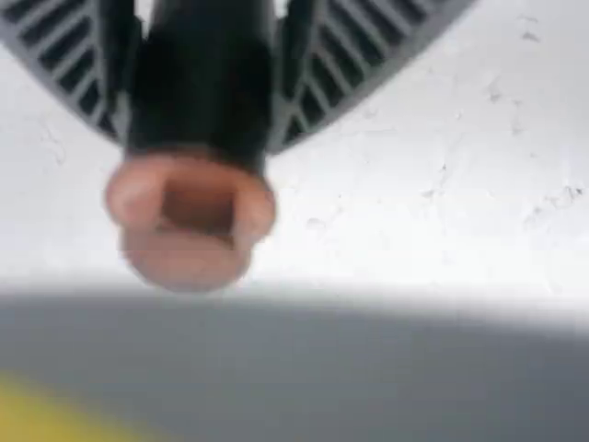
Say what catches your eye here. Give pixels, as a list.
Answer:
- black sleeve (199, 83)

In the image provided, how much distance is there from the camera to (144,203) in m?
0.095
